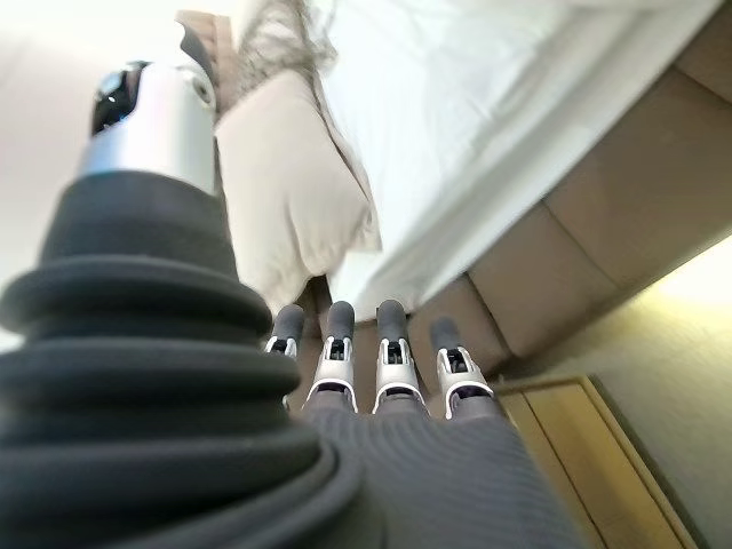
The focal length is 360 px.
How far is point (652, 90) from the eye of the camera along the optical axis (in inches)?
16.26

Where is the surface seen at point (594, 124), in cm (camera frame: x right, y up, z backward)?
(30.9, 15.8, -45.1)

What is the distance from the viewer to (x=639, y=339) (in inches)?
22.94

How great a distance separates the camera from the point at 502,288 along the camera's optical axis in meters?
0.58

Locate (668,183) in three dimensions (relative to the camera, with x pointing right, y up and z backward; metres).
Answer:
(0.359, 0.077, -0.406)

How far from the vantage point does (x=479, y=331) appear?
2.021ft

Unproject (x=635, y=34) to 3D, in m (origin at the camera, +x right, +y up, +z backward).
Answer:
(0.306, 0.228, -0.384)

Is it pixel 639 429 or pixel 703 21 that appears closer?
pixel 703 21

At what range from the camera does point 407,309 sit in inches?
29.61

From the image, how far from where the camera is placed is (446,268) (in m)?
0.65

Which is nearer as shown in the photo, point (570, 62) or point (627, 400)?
point (570, 62)

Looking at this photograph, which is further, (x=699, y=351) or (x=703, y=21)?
(x=699, y=351)

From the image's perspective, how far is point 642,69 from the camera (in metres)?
0.41

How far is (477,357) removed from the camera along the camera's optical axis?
618mm

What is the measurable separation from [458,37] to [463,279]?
377 millimetres

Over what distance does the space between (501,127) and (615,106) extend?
13.0 centimetres

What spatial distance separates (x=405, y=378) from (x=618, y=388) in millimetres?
649

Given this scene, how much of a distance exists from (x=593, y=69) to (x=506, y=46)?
0.10 meters

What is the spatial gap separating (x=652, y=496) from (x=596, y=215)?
0.40 metres

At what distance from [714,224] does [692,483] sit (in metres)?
0.39

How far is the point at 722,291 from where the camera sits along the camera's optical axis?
1.664 ft
